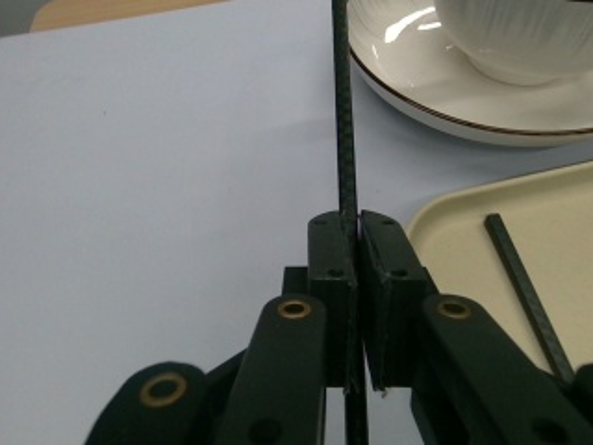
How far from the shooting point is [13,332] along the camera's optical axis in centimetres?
17.1

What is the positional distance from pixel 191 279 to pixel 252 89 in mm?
126

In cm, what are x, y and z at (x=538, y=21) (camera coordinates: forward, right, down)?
(16.0, 9.9, -8.2)

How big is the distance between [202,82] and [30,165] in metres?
0.108

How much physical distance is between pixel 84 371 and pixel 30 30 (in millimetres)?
320

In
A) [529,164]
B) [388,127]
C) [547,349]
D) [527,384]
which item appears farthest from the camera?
[388,127]

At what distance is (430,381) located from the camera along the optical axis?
69mm

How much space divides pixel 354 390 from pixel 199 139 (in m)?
0.176

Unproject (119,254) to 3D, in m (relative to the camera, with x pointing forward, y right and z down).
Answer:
(0.188, -0.082, 0.015)

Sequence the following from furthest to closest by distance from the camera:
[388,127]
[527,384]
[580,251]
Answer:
[388,127] → [580,251] → [527,384]

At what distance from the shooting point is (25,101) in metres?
0.258

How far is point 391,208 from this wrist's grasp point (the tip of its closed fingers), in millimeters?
83

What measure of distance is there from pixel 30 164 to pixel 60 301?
0.094 meters

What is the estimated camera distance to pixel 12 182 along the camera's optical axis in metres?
0.219

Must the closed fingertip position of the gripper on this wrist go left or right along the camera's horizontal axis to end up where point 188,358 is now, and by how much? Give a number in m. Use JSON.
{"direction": "left", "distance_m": 0.056}

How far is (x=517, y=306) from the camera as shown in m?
0.155

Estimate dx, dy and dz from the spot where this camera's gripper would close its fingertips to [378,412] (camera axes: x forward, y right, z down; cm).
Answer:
(2.6, 1.5, 5.9)

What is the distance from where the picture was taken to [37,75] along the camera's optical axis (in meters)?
0.272

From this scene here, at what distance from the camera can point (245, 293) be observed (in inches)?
6.75

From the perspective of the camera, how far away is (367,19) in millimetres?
242

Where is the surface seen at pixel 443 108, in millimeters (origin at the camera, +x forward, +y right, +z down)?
(210, 78, -60)

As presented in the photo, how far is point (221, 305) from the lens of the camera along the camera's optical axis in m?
0.169

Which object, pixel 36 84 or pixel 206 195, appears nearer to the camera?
pixel 206 195

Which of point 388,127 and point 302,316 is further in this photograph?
point 388,127

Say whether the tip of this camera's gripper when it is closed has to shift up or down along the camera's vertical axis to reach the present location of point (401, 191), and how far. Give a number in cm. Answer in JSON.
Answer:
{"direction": "up", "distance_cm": 2.2}
